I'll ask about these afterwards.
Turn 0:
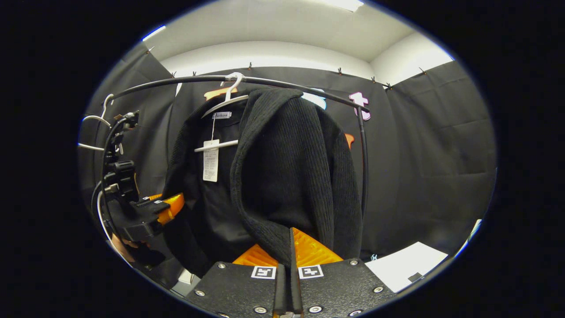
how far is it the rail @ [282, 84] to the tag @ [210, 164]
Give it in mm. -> Approximately 276 mm.
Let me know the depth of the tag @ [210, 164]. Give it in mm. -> Approximately 277 mm.
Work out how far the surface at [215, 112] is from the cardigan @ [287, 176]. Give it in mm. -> Approximately 251 mm.
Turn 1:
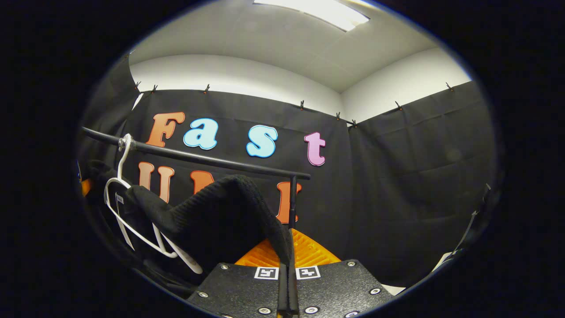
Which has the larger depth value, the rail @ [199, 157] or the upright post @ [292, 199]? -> The upright post.
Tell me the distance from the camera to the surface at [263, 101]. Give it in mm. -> Approximately 1004 mm.
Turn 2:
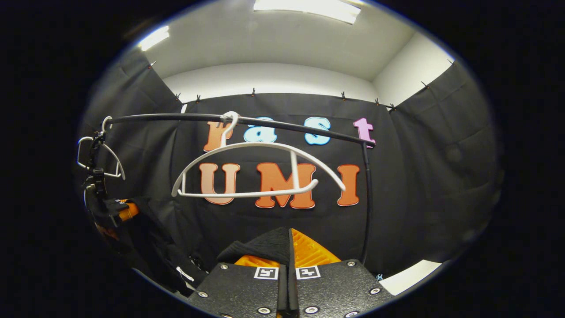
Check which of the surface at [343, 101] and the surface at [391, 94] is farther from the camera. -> The surface at [391, 94].
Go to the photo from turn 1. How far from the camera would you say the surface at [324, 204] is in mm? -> Approximately 933 mm.
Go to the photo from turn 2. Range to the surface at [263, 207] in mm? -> Approximately 842 mm.
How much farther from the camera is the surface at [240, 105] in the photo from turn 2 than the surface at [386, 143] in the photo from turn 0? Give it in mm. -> 148 mm.
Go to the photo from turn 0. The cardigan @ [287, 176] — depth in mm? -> Approximately 171 mm.
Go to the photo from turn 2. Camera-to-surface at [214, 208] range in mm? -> Approximately 848 mm.
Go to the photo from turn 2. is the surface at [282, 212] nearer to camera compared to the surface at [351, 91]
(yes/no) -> Yes.
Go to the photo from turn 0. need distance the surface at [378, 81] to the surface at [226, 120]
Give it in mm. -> Approximately 1604 mm.
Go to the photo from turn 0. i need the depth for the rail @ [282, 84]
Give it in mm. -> Approximately 307 mm.
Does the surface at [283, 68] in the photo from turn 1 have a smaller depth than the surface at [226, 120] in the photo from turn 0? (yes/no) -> No.
